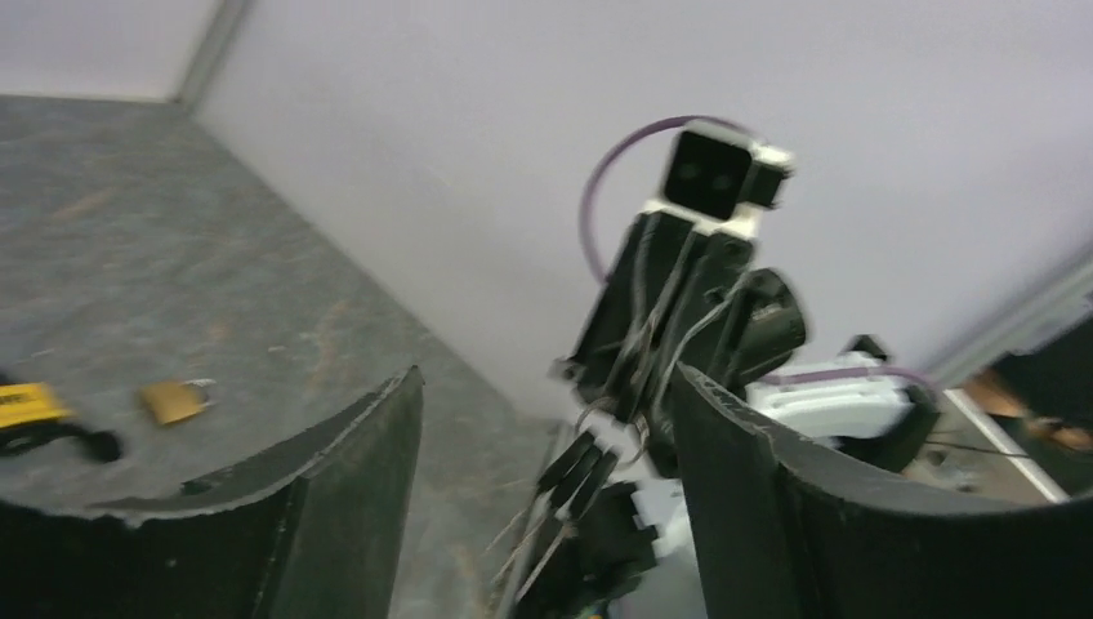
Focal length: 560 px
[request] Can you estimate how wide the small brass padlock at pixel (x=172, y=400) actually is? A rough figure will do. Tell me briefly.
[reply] Something like 47 millimeters.
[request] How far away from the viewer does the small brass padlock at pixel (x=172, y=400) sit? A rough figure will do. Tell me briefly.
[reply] About 443 millimeters from the camera.
